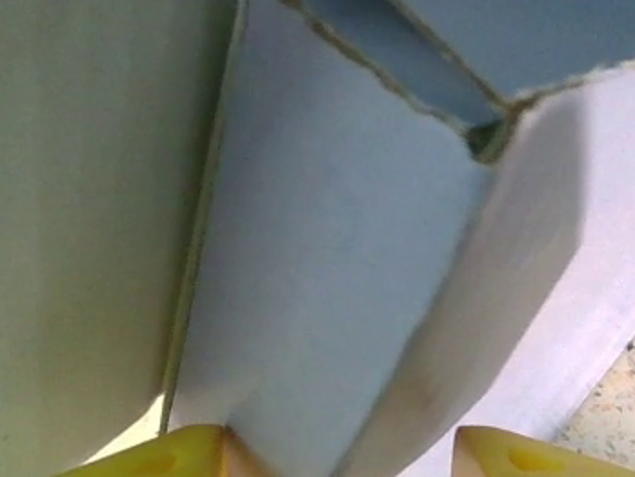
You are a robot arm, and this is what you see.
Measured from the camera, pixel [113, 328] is 8.8 cm away.
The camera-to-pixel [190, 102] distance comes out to 7.5 cm.
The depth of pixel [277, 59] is 6.4 cm.
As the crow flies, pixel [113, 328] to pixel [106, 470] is 1.7 cm.
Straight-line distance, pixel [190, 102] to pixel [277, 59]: 1.5 cm.
